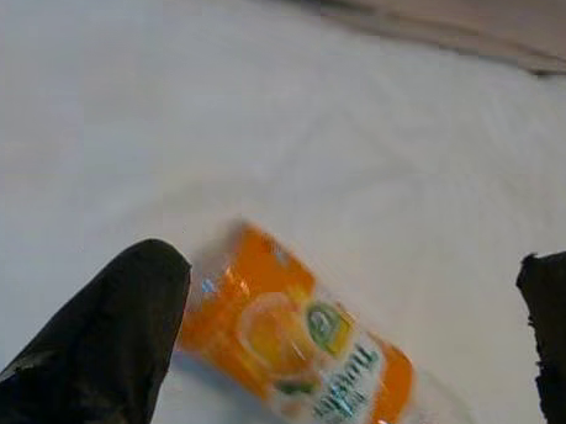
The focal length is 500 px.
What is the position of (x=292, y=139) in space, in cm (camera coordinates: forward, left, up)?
(30.3, -0.6, 4.3)

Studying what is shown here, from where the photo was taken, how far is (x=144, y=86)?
0.27m

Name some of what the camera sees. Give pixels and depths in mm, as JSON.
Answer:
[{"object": "bottle", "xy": [321, 374], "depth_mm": 189}]

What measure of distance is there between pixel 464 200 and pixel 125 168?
23.7cm

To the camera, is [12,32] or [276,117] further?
[276,117]

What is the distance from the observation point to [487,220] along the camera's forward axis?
36.3 cm

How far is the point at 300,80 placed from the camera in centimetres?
33.0

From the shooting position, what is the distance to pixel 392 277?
0.29 metres

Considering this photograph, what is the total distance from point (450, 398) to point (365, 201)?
0.12 meters

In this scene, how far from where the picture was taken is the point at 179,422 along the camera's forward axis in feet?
0.68

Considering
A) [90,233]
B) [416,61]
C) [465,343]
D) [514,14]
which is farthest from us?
[514,14]

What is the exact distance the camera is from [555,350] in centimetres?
8.5

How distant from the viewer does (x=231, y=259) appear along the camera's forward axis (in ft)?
0.62

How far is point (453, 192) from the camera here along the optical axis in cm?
35.7

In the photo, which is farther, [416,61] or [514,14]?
[514,14]

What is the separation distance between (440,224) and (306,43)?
0.513ft

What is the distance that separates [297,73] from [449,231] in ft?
0.48

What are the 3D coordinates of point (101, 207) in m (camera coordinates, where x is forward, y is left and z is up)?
(0.233, 0.082, 0.002)
